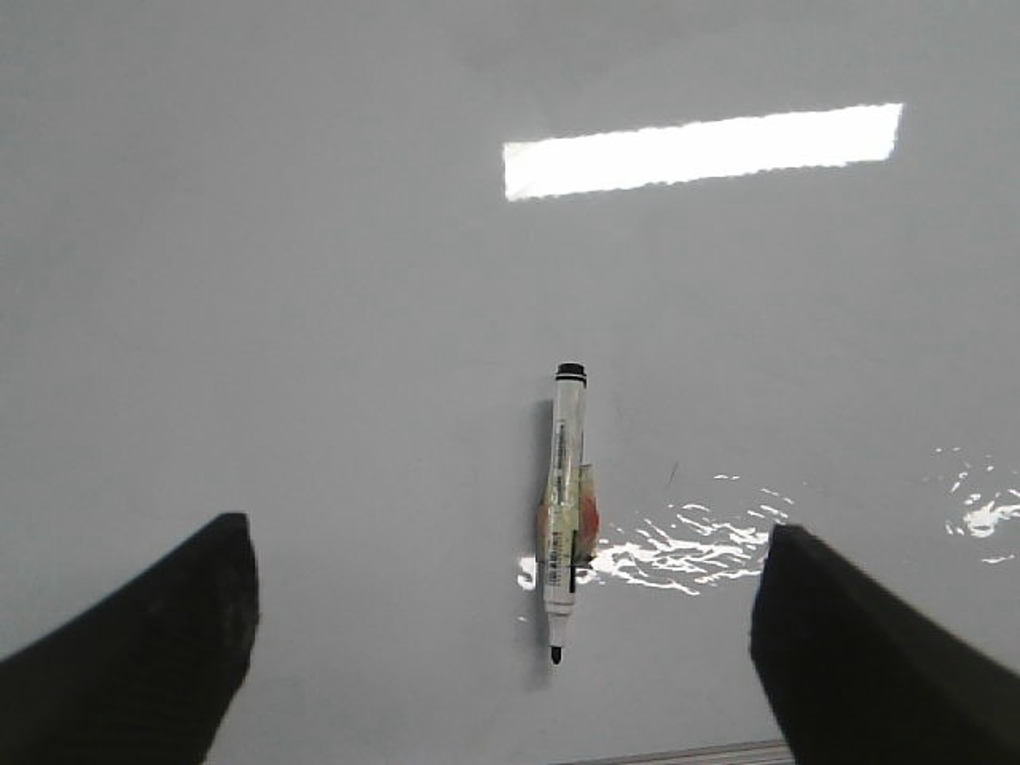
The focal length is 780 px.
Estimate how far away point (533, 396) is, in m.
0.409
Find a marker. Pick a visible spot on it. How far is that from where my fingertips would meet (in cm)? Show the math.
Where the fingertips would meet: at (508, 574), depth ≈ 11.6 cm
Marker: at (561, 502), depth ≈ 36.9 cm
Ahead = object depth − fingertip depth = 36.9 − 11.6 = 25.3 cm
Right of the fingertips ≈ 2.4 cm
Down from the fingertips ≈ 3.8 cm
Straight-line distance = √(ahead² + right² + down²) = √(25.3² + 2.4² + 3.8²) = 25.7 cm
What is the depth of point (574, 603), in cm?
38.1
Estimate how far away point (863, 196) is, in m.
0.451
